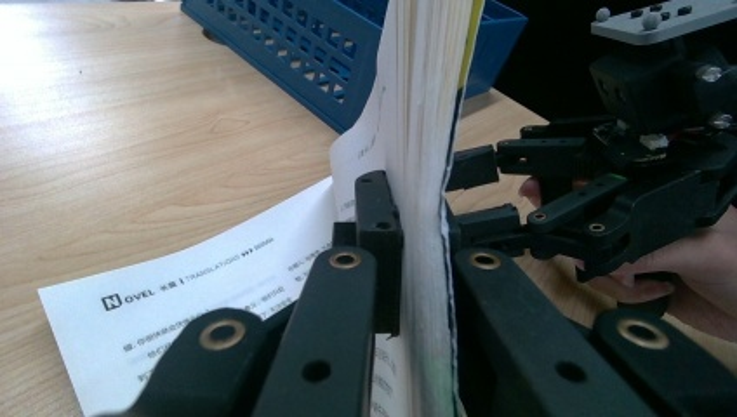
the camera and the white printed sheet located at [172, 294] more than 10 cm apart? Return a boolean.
true
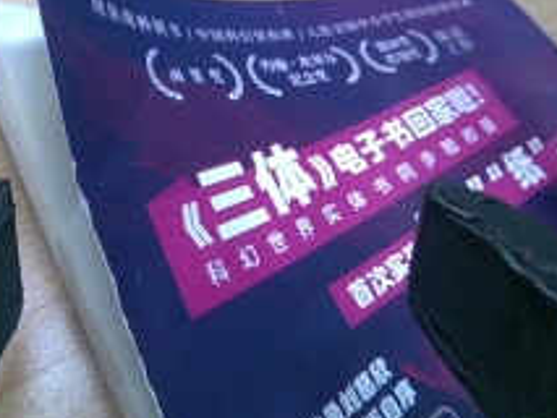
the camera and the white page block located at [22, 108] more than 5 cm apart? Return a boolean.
true
